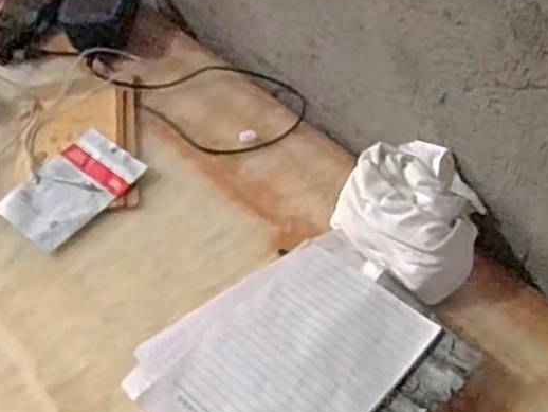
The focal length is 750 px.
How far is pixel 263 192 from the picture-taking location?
96.0 cm

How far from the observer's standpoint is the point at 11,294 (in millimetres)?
896

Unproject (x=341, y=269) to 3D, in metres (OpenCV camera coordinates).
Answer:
(0.074, 0.069, 0.817)

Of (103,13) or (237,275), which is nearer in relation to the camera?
(237,275)

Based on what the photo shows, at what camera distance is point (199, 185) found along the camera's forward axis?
97.1 centimetres

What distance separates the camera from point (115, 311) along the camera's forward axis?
0.866m

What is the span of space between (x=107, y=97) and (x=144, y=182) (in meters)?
0.161

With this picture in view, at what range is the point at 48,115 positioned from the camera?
1059 mm

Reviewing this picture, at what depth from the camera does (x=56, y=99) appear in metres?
1.074

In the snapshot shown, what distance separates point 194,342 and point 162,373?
0.148ft

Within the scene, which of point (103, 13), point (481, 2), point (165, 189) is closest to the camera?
point (481, 2)

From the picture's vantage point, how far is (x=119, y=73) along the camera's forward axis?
42.75 inches

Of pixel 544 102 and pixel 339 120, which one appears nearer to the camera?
pixel 544 102

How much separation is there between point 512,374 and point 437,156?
250 mm

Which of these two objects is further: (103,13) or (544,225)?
(103,13)

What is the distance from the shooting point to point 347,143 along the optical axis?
991 millimetres

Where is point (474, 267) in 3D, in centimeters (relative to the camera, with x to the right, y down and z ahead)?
(22.6, 6.9, 83.6)

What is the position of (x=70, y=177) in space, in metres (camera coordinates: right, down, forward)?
(-0.261, -0.036, 0.984)

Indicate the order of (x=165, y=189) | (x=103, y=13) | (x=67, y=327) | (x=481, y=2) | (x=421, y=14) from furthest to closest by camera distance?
(x=103, y=13), (x=165, y=189), (x=67, y=327), (x=421, y=14), (x=481, y=2)

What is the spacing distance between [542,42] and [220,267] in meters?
0.437

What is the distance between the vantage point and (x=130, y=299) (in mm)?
873

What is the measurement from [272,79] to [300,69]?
9.1 centimetres

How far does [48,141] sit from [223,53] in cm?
28.3
